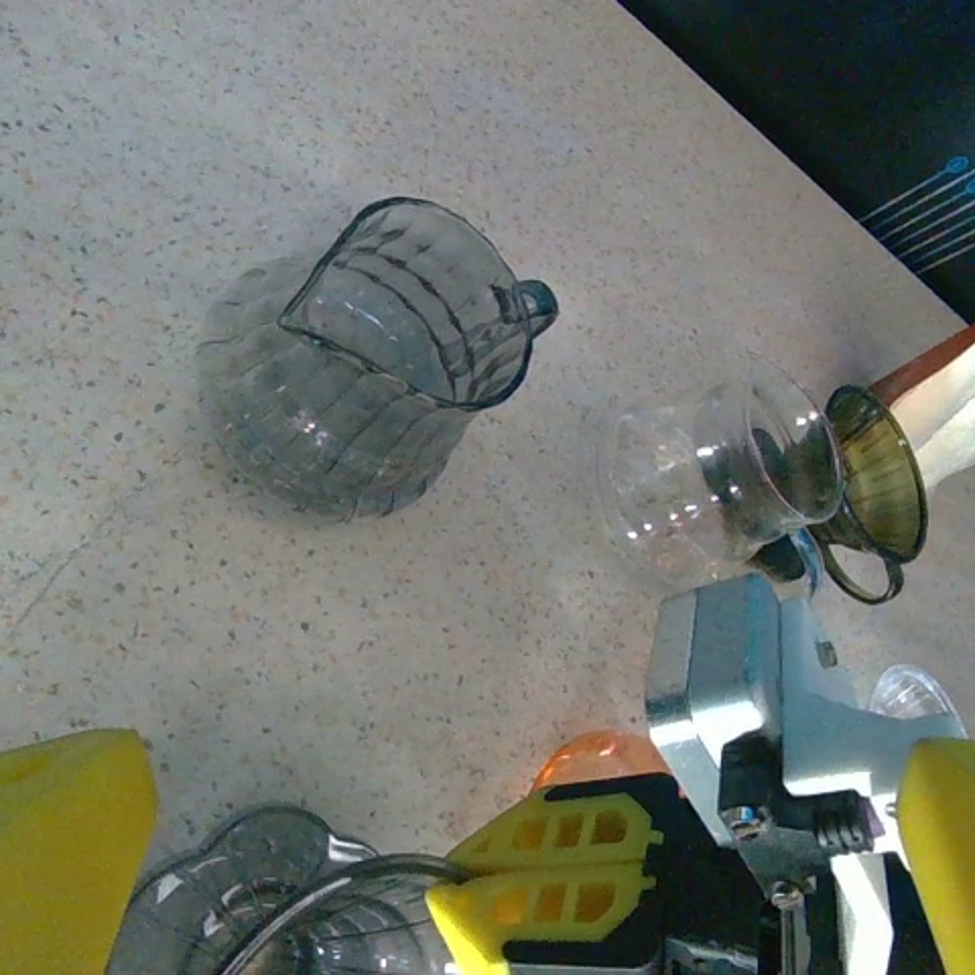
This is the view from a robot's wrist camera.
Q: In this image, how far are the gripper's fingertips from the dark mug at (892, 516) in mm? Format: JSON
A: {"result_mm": 448}
